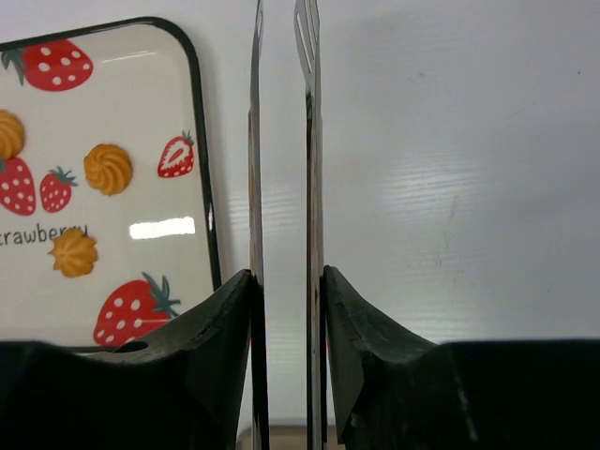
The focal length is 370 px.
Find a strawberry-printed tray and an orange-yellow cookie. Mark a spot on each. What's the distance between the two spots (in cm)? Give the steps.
Strawberry-printed tray: at (109, 233), depth ≈ 31.6 cm
Orange-yellow cookie: at (107, 164), depth ≈ 29.8 cm
Offset in the image plane ≈ 5.7 cm
Depth offset = 31.6 − 29.8 = 1.8 cm
Straight-line distance = √(offset in the image plane² + depth offset²) = √(5.7² + 1.8²) = 6.0 cm
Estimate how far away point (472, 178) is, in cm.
26.4
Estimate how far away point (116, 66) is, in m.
0.300
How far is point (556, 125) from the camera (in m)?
0.252
